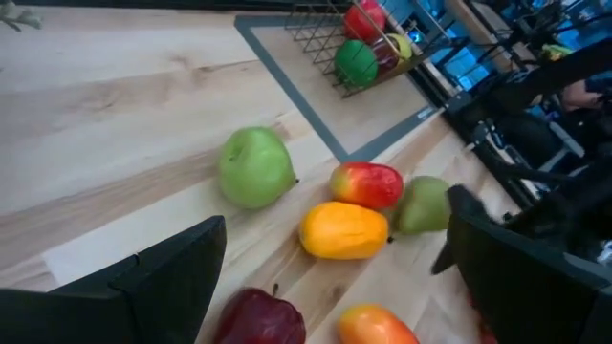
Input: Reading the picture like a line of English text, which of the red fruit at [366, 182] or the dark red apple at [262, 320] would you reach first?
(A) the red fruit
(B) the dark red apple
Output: B
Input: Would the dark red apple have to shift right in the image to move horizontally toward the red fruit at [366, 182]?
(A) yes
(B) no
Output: A
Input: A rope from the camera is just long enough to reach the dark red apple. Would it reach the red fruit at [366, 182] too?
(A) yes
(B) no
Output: B
